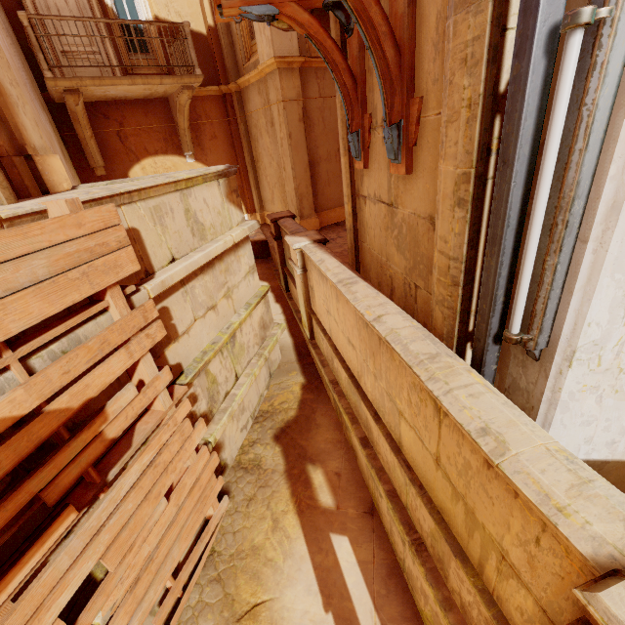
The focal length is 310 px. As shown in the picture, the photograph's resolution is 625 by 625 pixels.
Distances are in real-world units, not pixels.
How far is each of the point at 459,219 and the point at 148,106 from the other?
11.3m

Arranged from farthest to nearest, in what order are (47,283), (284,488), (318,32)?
(284,488)
(318,32)
(47,283)

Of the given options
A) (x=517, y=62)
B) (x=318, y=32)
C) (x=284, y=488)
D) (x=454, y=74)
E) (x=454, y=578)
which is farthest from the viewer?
(x=284, y=488)

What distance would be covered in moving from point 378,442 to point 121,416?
99.1 inches

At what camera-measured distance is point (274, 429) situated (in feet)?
17.7

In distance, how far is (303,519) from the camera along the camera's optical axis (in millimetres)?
4176

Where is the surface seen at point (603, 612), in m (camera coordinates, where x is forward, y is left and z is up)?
(0.95, -0.89, -0.92)

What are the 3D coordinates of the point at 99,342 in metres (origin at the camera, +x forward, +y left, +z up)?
(2.52, 1.72, -0.24)

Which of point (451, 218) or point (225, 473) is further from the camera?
point (225, 473)

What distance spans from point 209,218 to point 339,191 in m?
7.34

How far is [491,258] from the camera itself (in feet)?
5.78

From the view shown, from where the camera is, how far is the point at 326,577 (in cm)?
369

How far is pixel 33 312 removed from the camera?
2070 mm

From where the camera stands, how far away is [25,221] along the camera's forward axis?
225cm

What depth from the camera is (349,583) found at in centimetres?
364

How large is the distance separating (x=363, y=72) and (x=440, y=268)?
7.28 feet

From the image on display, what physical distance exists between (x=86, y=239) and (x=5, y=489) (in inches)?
73.0

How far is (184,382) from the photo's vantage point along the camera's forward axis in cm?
376

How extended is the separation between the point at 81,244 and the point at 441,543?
354 centimetres

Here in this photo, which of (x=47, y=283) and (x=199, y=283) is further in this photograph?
(x=199, y=283)

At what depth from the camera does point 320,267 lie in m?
3.97

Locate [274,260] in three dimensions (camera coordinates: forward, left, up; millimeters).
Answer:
(9617, 1157, 1608)

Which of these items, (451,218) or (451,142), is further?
(451,218)
